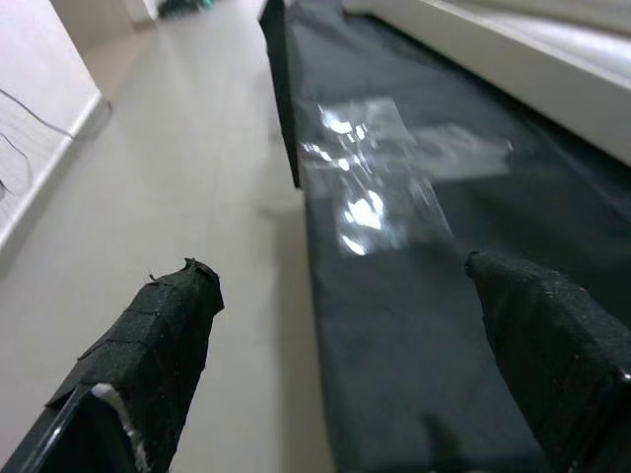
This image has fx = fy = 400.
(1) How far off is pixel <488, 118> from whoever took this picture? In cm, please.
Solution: Around 28.2 cm.
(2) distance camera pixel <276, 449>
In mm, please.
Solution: Around 806 mm.
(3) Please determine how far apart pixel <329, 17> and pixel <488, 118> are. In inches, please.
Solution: Around 11.0 in.
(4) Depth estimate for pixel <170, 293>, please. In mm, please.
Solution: Around 81 mm.
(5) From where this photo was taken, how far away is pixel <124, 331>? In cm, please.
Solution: Around 7.0 cm.
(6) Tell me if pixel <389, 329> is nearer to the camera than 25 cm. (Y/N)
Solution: Y.
